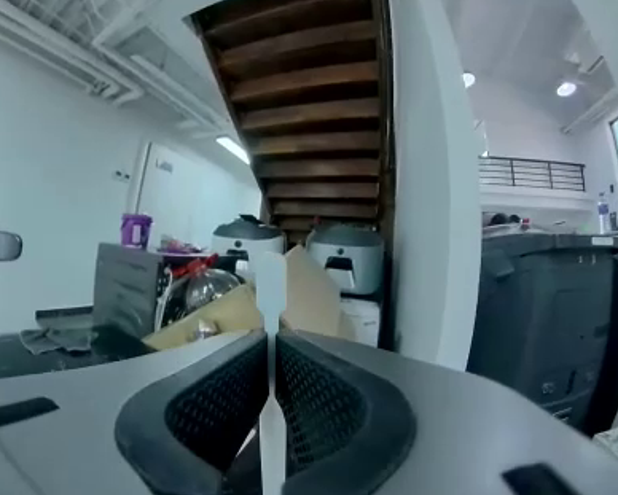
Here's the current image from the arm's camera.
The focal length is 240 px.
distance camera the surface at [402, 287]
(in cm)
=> The camera is 155.7 centimetres from the surface at [402, 287].
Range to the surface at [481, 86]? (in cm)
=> Somewhere near 413.8 centimetres.
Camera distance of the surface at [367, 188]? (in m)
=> 2.206 metres, roughly.
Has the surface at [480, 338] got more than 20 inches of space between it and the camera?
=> yes
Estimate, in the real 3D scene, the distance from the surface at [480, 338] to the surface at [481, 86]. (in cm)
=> It comes to 608.5 centimetres.
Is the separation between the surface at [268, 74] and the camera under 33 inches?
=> no
